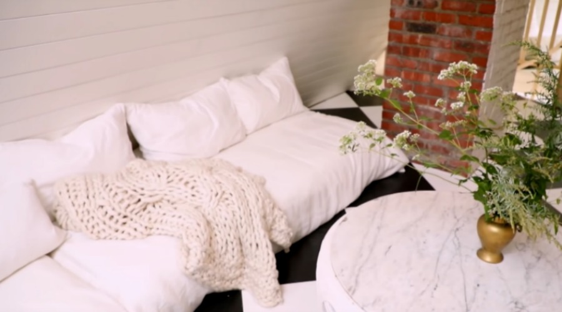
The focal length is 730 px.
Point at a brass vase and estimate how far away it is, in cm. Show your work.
Pixel: (493, 239)
Edges: (490, 263), (496, 219)
Apparent size = √((496 − 490)² + (263 − 219)²) = 44 px
True size ≈ 14.6 cm
Distance = focal length × true size / apparent size = 730 × 14.6 / 44 = 242.2 cm
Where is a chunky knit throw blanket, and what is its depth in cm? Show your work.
Pixel: (188, 215)
Edges: (59, 181), (287, 247)
Apparent size = √((287 − 59)² + (247 − 181)²) = 237 px
True size ≈ 94.1 cm
Distance = focal length × true size / apparent size = 730 × 94.1 / 237 = 289.8 cm
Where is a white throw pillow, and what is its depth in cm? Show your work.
Pixel: (186, 125)
Edges: (132, 131), (238, 118)
Apparent size = √((238 − 132)² + (131 − 118)²) = 107 px
True size ≈ 49.6 cm
Distance = focal length × true size / apparent size = 730 × 49.6 / 107 = 338.4 cm
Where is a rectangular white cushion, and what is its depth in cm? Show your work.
Pixel: (310, 167)
Edges: (218, 154), (400, 169)
Apparent size = √((400 − 218)² + (169 − 154)²) = 183 px
True size ≈ 86.1 cm
Distance = focal length × true size / apparent size = 730 × 86.1 / 183 = 343.5 cm
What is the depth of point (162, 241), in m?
2.803
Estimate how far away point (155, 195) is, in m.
2.913
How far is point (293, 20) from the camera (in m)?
4.014
